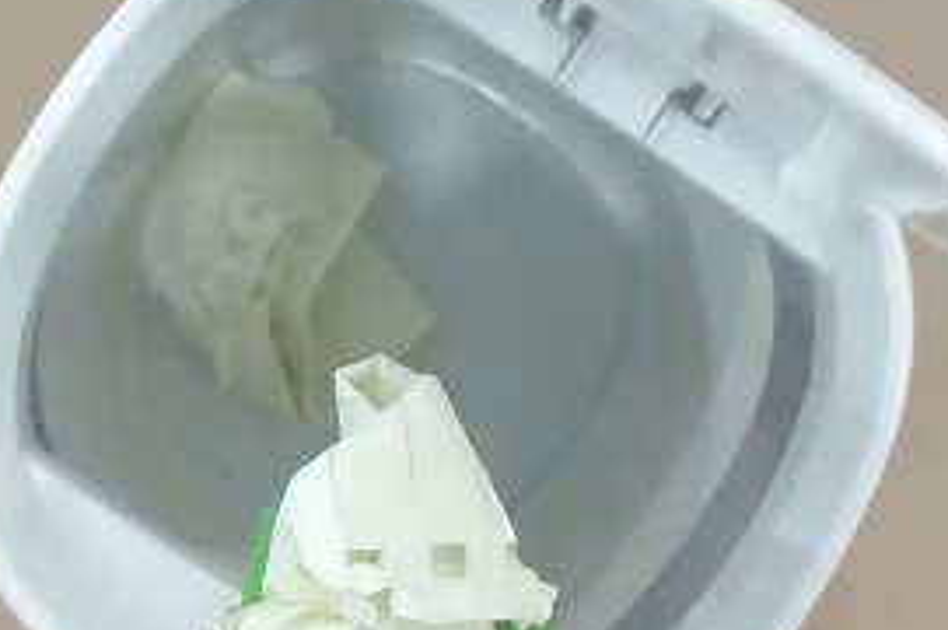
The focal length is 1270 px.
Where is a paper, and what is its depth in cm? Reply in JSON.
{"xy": [250, 250], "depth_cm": 30.1}
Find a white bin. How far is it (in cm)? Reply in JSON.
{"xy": [638, 103], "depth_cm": 18.6}
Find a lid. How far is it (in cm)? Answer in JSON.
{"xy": [732, 85], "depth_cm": 17.5}
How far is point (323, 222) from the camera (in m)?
0.304
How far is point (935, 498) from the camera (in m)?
0.321
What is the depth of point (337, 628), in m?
0.120
